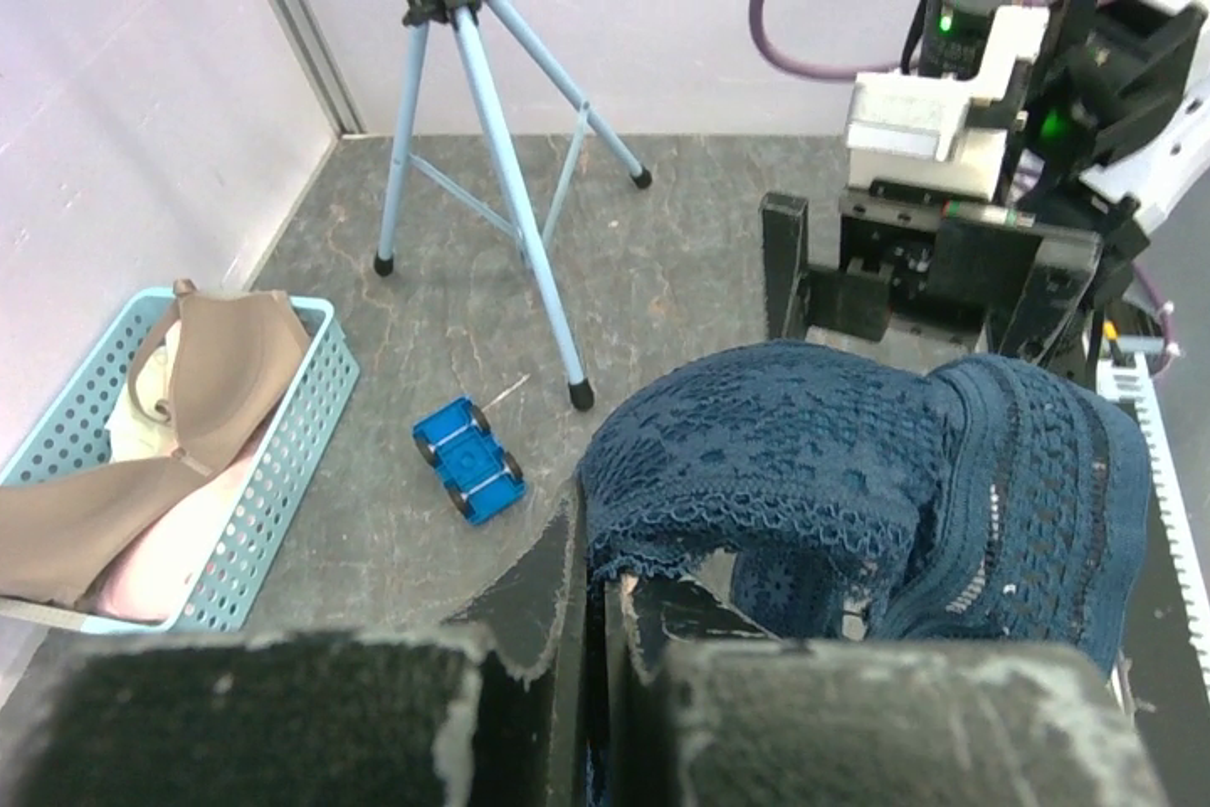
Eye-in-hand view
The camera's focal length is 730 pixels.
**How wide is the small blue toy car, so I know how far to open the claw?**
5.2 centimeters

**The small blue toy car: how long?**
9.4 centimeters

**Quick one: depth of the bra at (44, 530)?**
52.7 centimeters

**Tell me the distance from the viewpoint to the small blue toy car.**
57.4 centimeters

